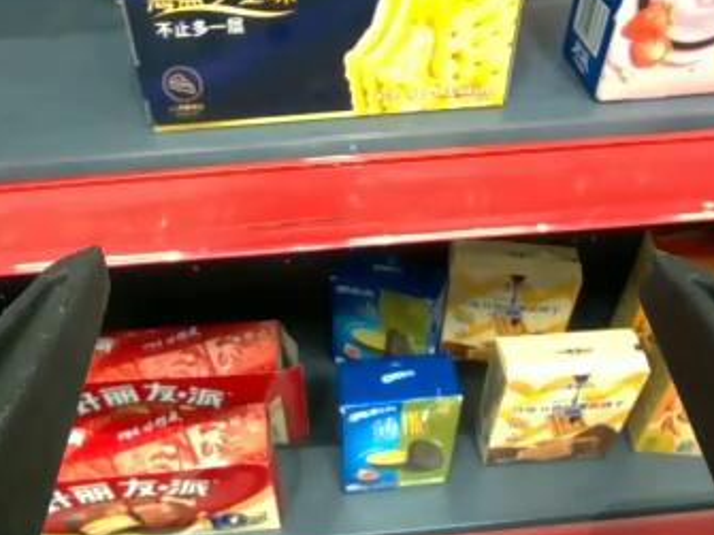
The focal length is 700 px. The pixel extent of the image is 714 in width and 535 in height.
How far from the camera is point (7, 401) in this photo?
84 millimetres

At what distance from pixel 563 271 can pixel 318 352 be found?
0.239 meters

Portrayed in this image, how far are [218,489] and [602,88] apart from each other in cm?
36.7

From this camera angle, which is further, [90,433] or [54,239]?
[90,433]

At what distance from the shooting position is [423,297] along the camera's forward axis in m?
0.575

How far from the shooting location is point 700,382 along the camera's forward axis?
0.353ft

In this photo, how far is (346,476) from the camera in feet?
1.806

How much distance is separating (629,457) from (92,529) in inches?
17.79

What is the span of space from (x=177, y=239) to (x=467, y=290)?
33.8cm

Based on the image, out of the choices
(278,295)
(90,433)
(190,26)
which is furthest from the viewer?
(278,295)

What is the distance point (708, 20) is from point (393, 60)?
12.6cm

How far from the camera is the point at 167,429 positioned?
49.0cm

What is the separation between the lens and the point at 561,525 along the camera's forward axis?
571 millimetres

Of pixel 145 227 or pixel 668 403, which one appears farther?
pixel 668 403

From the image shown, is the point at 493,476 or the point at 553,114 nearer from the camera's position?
the point at 553,114

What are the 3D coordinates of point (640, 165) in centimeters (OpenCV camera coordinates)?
(11.7, -4.2, 29.3)

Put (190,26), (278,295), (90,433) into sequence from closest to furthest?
(190,26)
(90,433)
(278,295)

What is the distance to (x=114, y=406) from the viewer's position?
0.502m

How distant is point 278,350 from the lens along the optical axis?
0.535 m

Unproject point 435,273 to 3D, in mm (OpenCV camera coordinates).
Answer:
(65, 6, 587)

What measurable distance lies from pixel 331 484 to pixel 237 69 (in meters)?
0.402

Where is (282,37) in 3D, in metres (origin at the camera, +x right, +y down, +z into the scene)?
(-0.028, -0.085, 0.258)

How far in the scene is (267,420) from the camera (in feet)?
1.649
